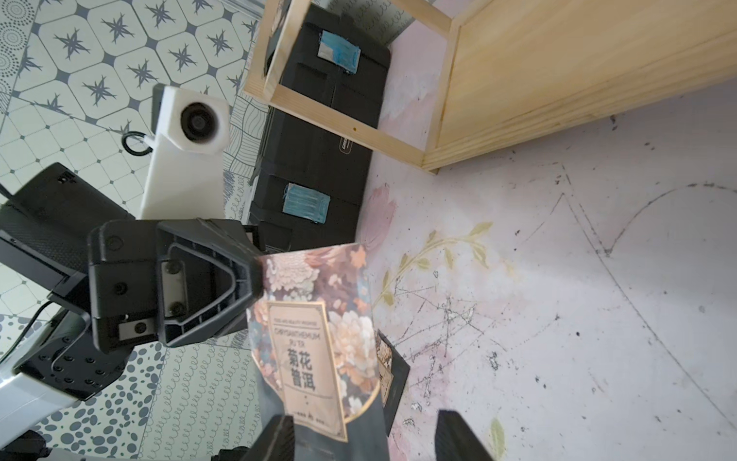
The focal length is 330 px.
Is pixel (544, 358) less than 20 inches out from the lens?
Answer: Yes
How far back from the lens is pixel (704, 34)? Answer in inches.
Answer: About 7.0 inches
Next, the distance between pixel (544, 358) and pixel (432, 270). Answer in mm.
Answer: About 151 millimetres
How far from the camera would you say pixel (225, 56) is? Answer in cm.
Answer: About 69.4 centimetres
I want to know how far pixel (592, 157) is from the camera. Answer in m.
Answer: About 0.236 metres
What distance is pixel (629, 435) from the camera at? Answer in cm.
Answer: About 17.7 centimetres
